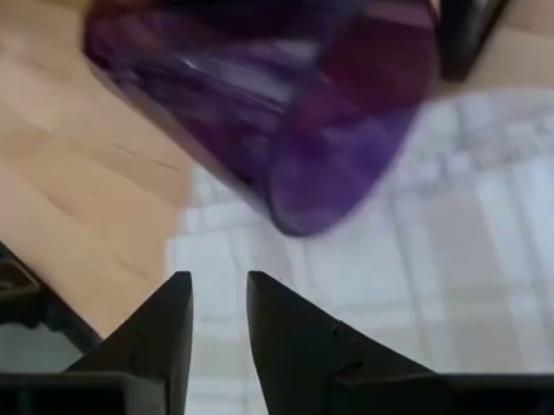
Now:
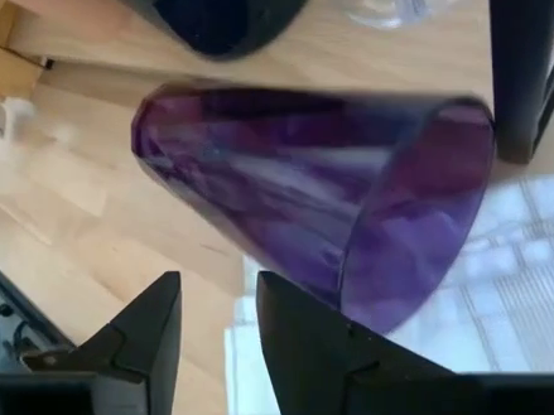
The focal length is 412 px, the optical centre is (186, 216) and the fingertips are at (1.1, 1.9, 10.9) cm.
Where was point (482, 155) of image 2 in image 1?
[421, 64]
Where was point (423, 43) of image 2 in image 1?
out of view
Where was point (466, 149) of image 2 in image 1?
[408, 59]
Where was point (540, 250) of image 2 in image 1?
[462, 160]
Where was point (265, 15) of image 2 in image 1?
out of view
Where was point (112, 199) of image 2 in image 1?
[63, 112]
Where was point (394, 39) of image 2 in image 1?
out of view
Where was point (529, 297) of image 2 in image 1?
[447, 206]
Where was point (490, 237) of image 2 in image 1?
[420, 150]
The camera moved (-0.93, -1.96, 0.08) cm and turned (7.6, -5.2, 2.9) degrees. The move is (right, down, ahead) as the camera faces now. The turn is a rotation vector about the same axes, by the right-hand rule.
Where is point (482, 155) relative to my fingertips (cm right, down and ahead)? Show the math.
In image 1: (421, 64)
Lens distortion: small
Corrected for the turn = (421, 64) rotated by (-7.6, 5.2, -2.9) degrees = (455, 104)
Parallax in y = 104 - 155 = -51 px
Pixels from centre = 104 - 216 = -112 px
Depth = (focal length * move down - pixels from centre * move ahead) / parallax = (412 * (-1.96) - (-112) * 0.08) / (-51) = (-807.52 - (-8.96)) / (-51) = -798.56 / (-51) = 15.7 cm
Right of the camera = (x - centre x) * depth / focal length = (482 - 186) * 15.7 / 412 = 11.3 cm
Down from the camera = (y - centre y) * depth / focal length = (155 - 216) * 15.7 / 412 = -2.3 cm
Offset = (right, down, depth) - fingertips = (11.3, -2.3, 15.7) - (1.1, 1.9, 10.9) = (10.2, -4.2, 4.8) cm
Between the fingers? no
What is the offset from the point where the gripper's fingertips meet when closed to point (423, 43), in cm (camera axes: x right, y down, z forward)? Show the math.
In image 1: out of view, so can't triangulate
Depth by eye: about 19.4 cm
Right of the camera: about 11.3 cm
Down from the camera: about -8.3 cm
Offset = (right, down, depth) - fingertips = (11.3, -8.3, 19.4) - (1.1, 1.9, 10.9) = (10.2, -10.2, 8.5) cm
Between the fingers? no
